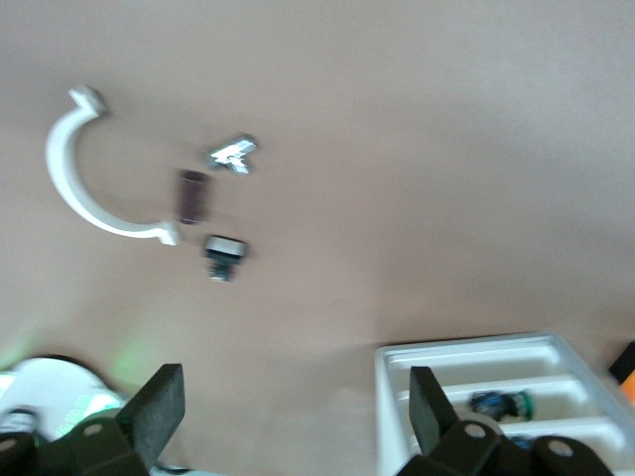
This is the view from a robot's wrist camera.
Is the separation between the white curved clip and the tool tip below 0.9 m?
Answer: Yes
